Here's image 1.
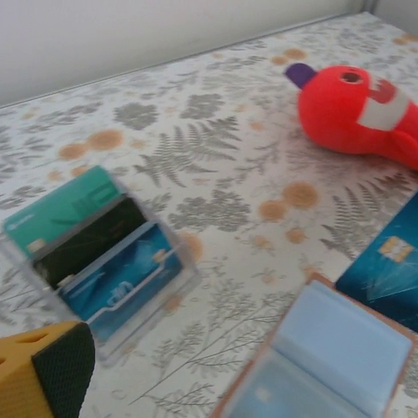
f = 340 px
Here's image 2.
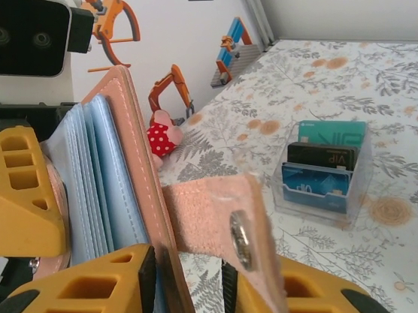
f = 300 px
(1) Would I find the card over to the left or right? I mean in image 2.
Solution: right
